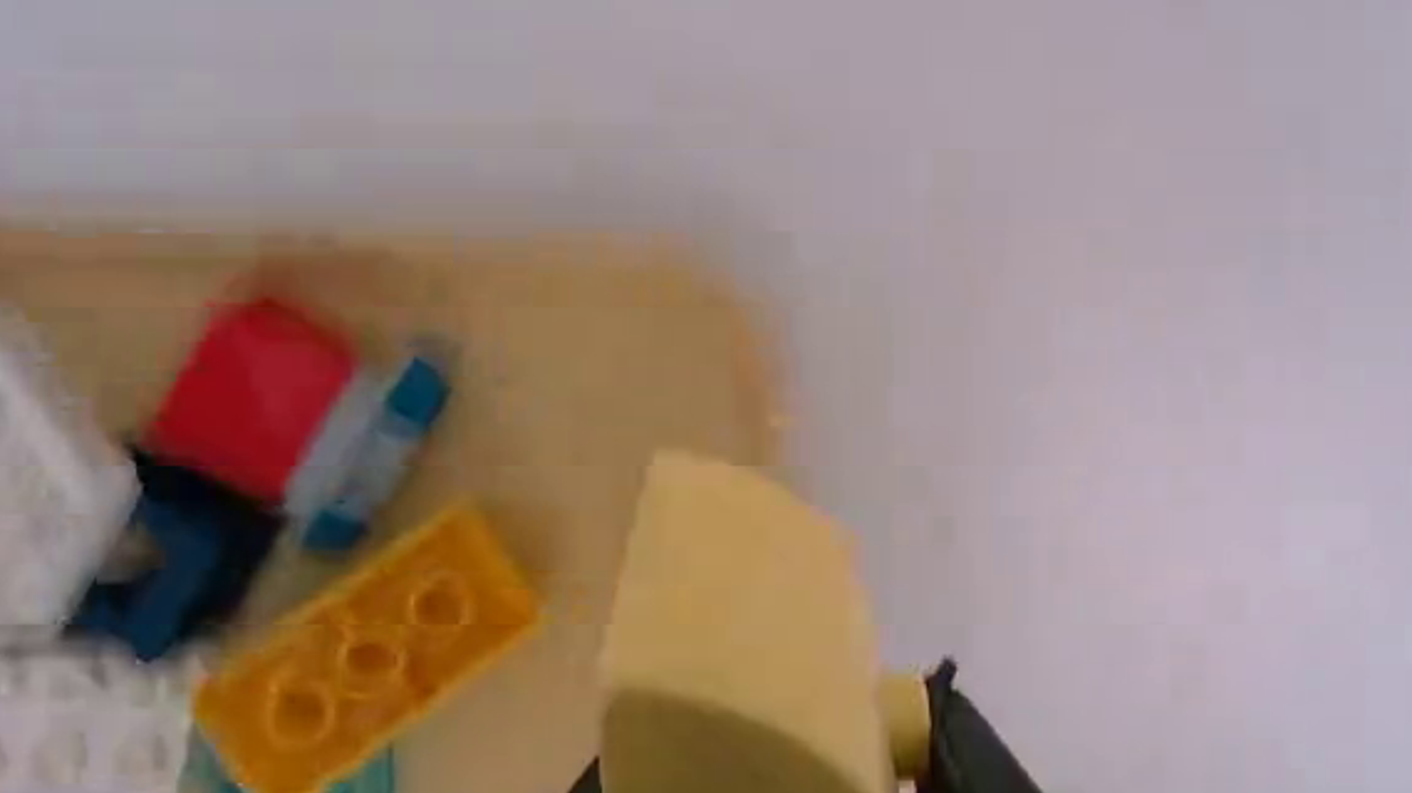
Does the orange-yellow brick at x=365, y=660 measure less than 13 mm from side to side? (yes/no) No
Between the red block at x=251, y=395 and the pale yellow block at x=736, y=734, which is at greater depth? red block
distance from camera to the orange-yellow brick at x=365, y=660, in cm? 19.7
